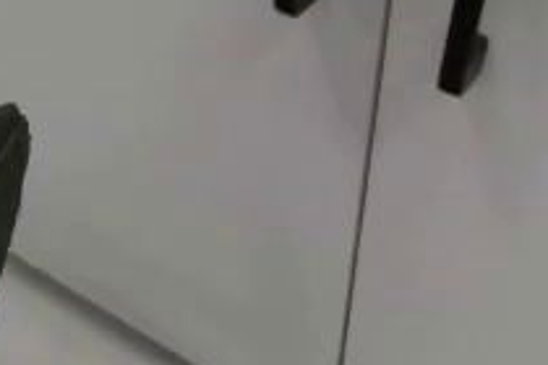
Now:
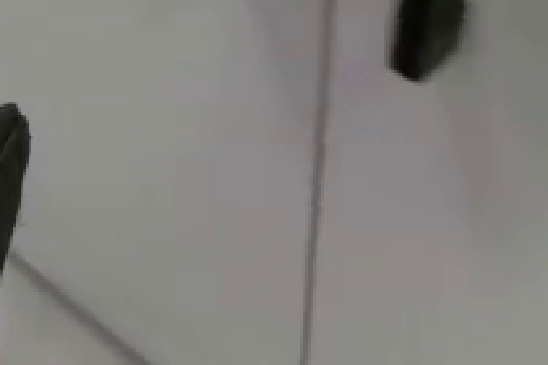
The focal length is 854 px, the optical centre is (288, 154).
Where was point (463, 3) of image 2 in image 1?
[486, 42]
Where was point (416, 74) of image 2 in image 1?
[458, 90]
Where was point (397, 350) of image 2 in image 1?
[430, 303]
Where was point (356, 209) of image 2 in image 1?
[399, 193]
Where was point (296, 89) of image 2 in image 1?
[355, 108]
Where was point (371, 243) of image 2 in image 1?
[411, 218]
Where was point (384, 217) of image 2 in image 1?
[422, 196]
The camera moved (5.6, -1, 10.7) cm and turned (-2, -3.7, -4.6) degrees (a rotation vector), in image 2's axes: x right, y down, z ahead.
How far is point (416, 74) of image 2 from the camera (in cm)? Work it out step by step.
In image 1: (458, 90)
Lens distortion: small
Corrected for the turn = (458, 90) rotated by (2, 3.7, 4.6) degrees = (523, 75)
Disparity in x = 523 - 416 = 107 px
Pixels from centre = 523 - 288 = 235 px
Depth = (focal length · move right - pixels from centre · move ahead) / disparity = (854 · 5.6 - 235 · 10.7) / 107 = (4782.4 - 2514.5) / 107 = 2267.9 / 107 = 21.2 cm
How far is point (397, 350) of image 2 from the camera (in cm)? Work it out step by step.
In image 1: (430, 303)
Lens distortion: small
Corrected for the turn = (430, 303) rotated by (2, 3.7, 4.6) degrees = (475, 287)
Disparity in x = 475 - 397 = 78 px
Pixels from centre = 475 - 288 = 187 px
Depth = (focal length · move right - pixels from centre · move ahead) / disparity = (854 · 5.6 - 187 · 10.7) / 78 = (4782.4 - 2000.9) / 78 = 2781.5 / 78 = 35.7 cm
